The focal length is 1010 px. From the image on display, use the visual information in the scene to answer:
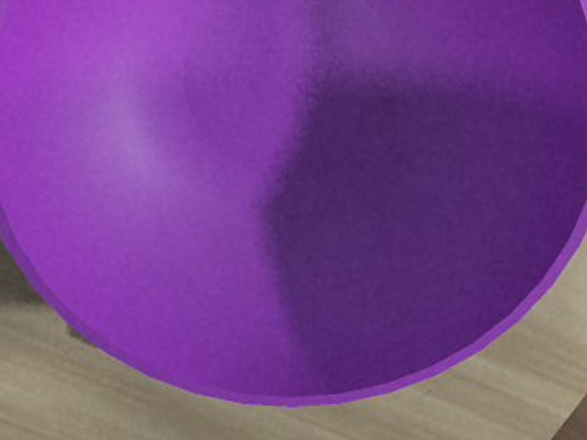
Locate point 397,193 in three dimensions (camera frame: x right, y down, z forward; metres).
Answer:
(0.027, -0.007, 0.263)

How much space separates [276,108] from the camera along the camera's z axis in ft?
0.84

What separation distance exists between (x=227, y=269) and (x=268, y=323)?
0.02 metres

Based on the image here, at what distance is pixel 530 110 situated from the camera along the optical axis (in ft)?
0.78

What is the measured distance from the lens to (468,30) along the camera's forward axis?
24.0 centimetres

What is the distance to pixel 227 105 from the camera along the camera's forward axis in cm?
25.5

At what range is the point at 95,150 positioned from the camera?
247 millimetres

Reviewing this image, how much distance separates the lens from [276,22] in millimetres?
245

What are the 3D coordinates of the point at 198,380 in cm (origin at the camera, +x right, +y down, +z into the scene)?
(-2.3, 3.9, 24.3)

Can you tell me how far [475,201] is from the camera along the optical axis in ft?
0.83

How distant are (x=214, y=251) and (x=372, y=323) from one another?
0.148 feet

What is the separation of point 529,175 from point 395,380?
59mm

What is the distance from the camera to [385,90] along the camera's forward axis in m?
0.25

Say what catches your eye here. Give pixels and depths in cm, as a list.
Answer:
- bowl (294, 108): 25.6 cm
